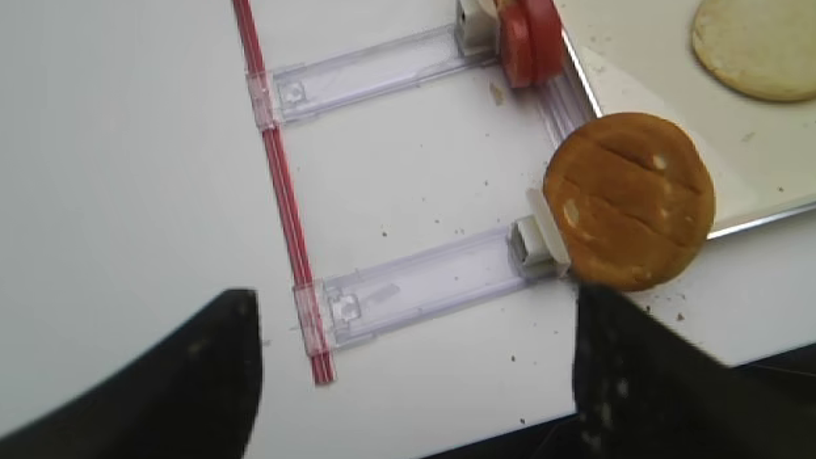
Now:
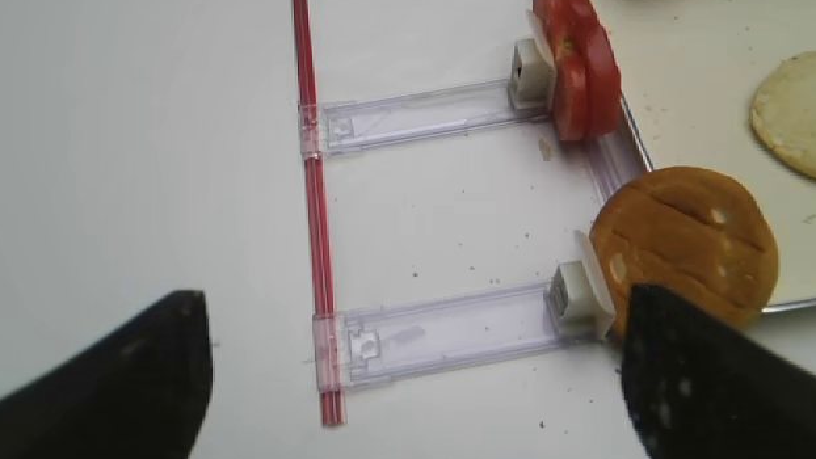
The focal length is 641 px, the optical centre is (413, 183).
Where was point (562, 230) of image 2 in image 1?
[518, 174]
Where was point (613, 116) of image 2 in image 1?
[558, 61]
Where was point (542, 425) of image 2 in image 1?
[513, 359]
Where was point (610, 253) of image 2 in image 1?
[563, 199]
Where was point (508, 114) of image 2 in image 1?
[457, 62]
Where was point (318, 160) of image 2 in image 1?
[275, 130]
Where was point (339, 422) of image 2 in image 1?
[330, 381]
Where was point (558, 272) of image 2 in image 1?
[515, 225]
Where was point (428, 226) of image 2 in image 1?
[391, 185]
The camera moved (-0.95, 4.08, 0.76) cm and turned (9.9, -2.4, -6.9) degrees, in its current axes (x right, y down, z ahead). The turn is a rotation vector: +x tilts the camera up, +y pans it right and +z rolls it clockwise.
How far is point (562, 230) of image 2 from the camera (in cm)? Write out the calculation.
In image 1: (518, 174)
Lens distortion: small
Corrected for the turn = (518, 174) rotated by (-9.9, 2.4, 6.9) degrees = (541, 300)
Shift in y = 300 − 230 = 70 px
Pixels from centre = 300 − 183 = 117 px
Depth = (focal length × move down − pixels from centre × move ahead) / shift = (641 × 4.08 − 117 × 0.76) / 70 = (2615.28 − 88.92) / 70 = 2526.36 / 70 = 36.1 cm
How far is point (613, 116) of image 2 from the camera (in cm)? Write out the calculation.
In image 1: (558, 61)
Lens distortion: small
Corrected for the turn = (558, 61) rotated by (-9.9, 2.4, 6.9) degrees = (591, 192)
Shift in y = 192 − 116 = 76 px
Pixels from centre = 192 − 183 = 9 px
Depth = (focal length × move down − pixels from centre × move ahead) / shift = (641 × 4.08 − 9 × 0.76) / 76 = (2615.28 − 6.84) / 76 = 2608.44 / 76 = 34.3 cm
